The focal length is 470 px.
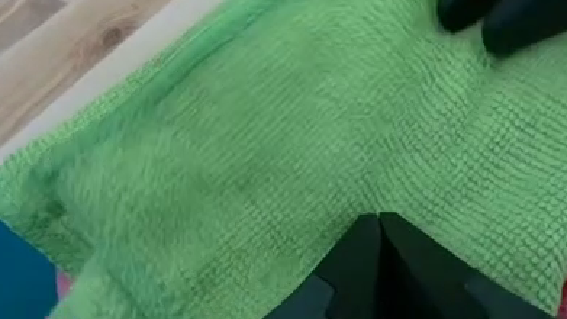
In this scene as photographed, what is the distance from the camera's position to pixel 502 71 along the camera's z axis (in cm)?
11.3

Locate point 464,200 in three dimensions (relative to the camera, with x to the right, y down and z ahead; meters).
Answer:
(0.041, 0.009, 0.102)

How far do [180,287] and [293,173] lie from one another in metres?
0.034

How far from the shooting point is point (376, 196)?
10.7 centimetres

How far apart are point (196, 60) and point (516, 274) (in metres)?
0.088

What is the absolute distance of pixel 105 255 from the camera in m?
0.104

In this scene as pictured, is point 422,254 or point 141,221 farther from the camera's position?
point 141,221

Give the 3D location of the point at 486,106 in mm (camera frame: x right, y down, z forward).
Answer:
(50, -13, 110)

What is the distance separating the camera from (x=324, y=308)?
63 mm

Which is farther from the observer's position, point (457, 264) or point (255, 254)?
point (255, 254)

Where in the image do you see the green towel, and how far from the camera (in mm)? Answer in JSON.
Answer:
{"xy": [298, 105], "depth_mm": 114}

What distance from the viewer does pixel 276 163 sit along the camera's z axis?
110mm

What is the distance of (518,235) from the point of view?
94 millimetres

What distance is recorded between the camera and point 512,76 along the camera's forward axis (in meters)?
0.112

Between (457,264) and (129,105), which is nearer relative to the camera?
(457,264)

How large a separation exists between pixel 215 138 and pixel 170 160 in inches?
0.44

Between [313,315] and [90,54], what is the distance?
226mm

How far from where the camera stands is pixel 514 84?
11.0cm
